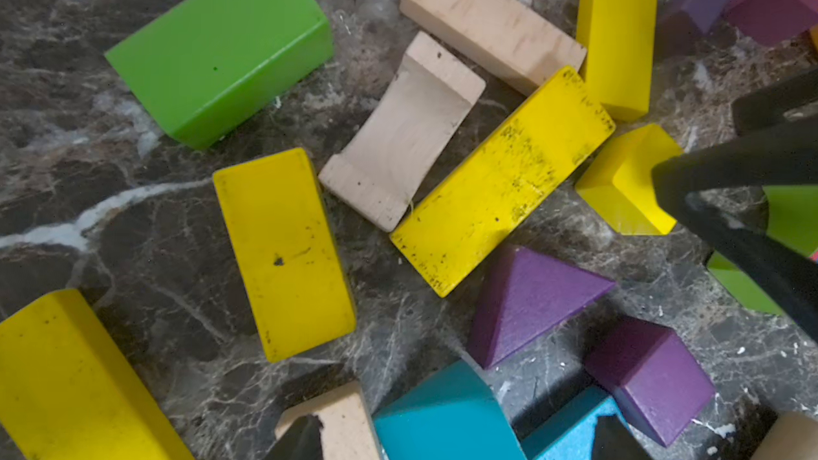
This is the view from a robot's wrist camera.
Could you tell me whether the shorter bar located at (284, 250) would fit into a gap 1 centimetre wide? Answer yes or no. No
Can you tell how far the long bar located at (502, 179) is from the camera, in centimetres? Roughly 16.0 centimetres.
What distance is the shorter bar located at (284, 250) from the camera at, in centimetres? It's 13.5 centimetres away.
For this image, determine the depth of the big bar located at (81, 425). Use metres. Maybe 0.132 metres.
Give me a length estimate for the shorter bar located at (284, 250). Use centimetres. My estimate is 5.8 centimetres.
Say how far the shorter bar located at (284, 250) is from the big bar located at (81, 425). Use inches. Approximately 3.1 inches.
